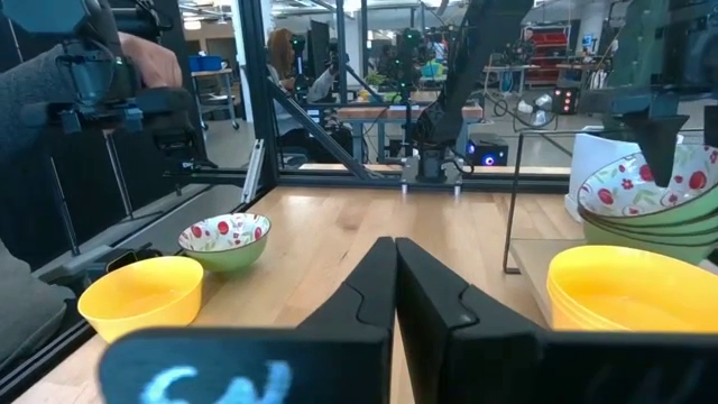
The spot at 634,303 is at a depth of 32.0cm.
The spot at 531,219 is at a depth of 67.2cm.
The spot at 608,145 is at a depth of 56.0cm.
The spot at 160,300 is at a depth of 46.4cm.
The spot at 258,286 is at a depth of 51.0cm.
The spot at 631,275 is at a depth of 32.3cm.
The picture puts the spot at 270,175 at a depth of 96.9cm.
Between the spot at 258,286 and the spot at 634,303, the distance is 42.5cm.
